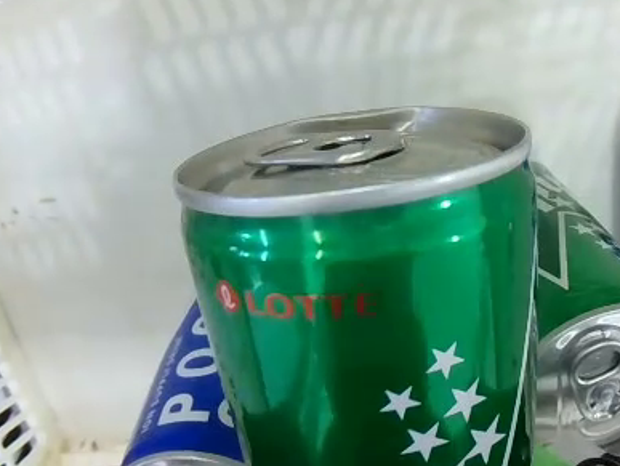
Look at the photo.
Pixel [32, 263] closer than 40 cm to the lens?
yes
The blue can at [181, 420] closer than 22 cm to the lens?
yes
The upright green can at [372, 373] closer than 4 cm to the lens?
no
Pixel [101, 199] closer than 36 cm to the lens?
yes
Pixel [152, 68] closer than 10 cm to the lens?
no
